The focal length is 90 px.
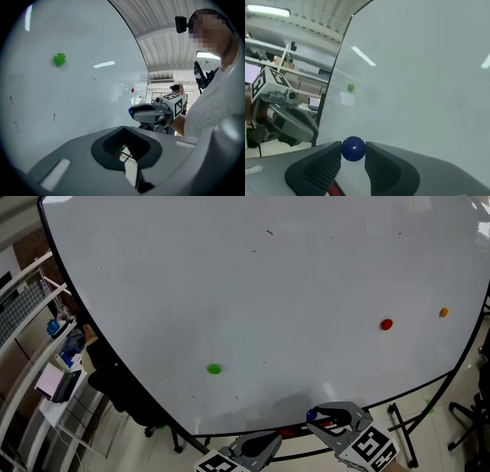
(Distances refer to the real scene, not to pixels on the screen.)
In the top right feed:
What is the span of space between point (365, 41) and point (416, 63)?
234mm

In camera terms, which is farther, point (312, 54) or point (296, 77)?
point (312, 54)

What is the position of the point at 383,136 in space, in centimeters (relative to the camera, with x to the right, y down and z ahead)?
(3.6, 8.3, 18.9)

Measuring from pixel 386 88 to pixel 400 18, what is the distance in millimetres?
222

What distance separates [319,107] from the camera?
482 millimetres

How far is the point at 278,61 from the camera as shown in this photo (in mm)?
1329

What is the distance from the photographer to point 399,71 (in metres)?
0.20

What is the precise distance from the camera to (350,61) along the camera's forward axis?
0.36m

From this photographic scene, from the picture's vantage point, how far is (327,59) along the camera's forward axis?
3.65 metres

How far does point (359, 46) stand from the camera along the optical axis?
0.34m

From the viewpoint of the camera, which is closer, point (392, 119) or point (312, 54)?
point (392, 119)

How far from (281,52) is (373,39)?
7.668 ft

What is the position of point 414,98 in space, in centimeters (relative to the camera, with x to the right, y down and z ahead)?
(8.6, 0.1, 16.6)

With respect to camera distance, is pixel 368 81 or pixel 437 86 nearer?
pixel 437 86

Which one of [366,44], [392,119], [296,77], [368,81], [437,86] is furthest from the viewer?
[296,77]

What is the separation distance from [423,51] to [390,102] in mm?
127

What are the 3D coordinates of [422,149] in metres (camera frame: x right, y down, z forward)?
(0.092, 0.083, 0.131)

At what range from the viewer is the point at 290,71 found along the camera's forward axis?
1.48m

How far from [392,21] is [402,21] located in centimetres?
3.9

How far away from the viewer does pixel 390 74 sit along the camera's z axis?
0.22 metres

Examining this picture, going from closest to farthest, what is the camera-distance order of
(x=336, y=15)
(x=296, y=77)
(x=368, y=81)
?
(x=368, y=81), (x=336, y=15), (x=296, y=77)

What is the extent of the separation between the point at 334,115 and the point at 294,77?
328.0 cm

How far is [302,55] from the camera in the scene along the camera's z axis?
1658 mm
